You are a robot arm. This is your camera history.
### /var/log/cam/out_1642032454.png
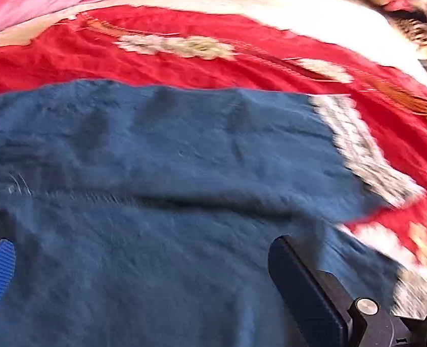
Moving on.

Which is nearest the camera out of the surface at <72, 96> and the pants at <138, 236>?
pants at <138, 236>
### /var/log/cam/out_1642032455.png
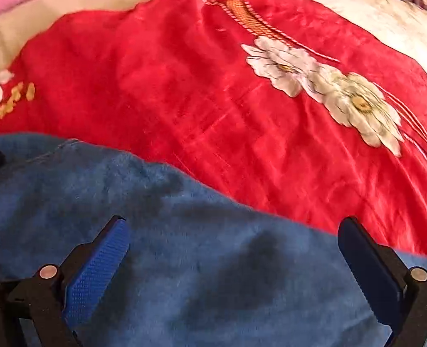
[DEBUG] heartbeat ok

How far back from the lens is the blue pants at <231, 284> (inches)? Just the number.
5.2
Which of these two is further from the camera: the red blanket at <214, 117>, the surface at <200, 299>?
red blanket at <214, 117>
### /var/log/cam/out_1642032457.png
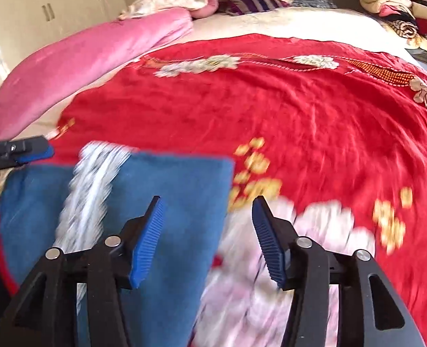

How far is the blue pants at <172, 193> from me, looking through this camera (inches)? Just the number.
6.9
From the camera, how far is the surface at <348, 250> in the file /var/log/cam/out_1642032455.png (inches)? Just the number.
3.8
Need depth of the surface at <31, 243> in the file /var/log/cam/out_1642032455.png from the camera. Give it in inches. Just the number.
4.9
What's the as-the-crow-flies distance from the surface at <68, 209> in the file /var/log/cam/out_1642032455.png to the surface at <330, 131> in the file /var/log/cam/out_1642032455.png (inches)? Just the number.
8.4
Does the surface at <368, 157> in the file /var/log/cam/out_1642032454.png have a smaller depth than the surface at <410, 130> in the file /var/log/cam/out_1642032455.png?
No.
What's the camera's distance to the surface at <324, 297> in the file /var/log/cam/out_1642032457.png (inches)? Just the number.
2.0
